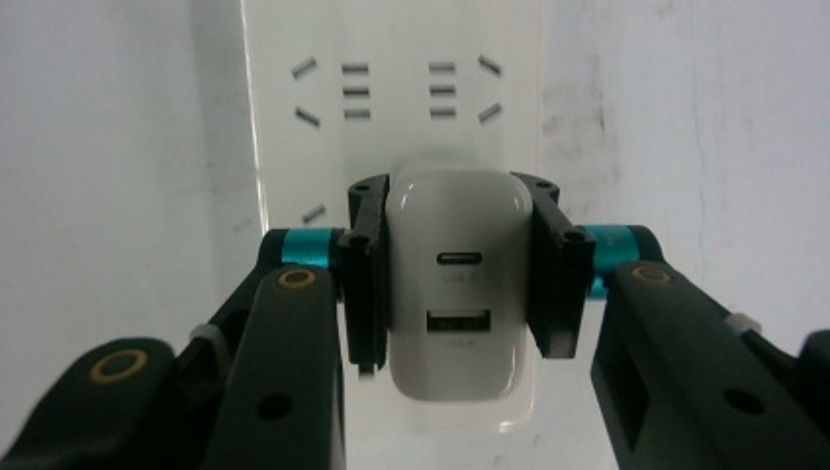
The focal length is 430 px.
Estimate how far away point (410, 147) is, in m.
0.127
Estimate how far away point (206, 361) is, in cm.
6.3
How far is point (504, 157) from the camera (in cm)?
13.0
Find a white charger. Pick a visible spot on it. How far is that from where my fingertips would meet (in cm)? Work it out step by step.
Where the fingertips would meet: at (448, 259), depth: about 11.2 cm
White charger: at (459, 208), depth: about 9.0 cm
Forward = object depth - fingertip depth = 9.0 - 11.2 = -2.2 cm
Right of the fingertips: about 0.1 cm
Down from the fingertips: about -1.2 cm
Distance = sqrt(forward^2 + right^2 + down^2) = sqrt((-2.2)^2 + 0.1^2 + (-1.2)^2) = 2.5 cm
